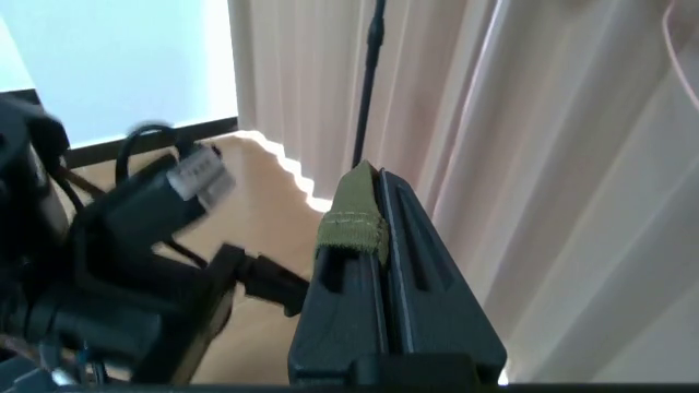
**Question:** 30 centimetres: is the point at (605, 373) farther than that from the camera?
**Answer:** yes

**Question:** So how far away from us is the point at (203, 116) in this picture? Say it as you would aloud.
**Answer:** one hundred eighty-two centimetres

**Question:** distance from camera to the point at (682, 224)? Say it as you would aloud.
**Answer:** fifty-three centimetres

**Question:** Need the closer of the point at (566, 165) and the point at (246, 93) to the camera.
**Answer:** the point at (566, 165)

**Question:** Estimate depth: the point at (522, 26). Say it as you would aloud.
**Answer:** fifty-seven centimetres

